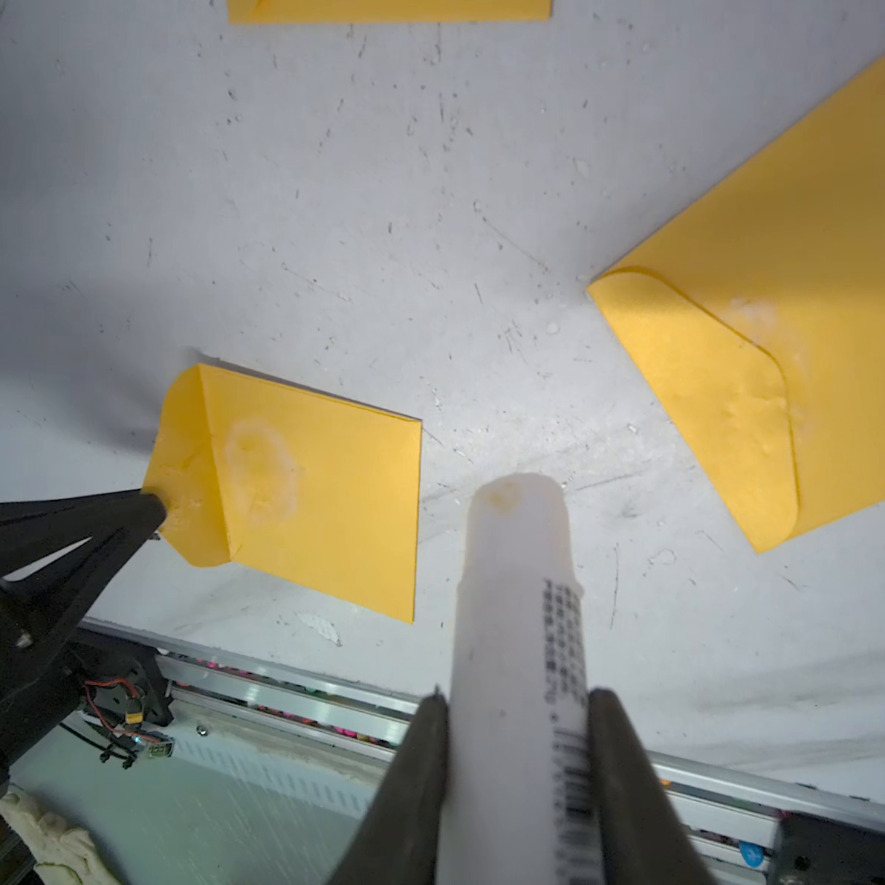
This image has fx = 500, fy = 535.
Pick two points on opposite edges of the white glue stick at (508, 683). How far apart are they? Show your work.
Real size: about 2.3 cm
Edges: (451, 683), (585, 683)
Size in pixels = 585 - 451 = 134 px
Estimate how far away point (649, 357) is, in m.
0.170
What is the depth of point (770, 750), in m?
0.224
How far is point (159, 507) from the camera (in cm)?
22.7
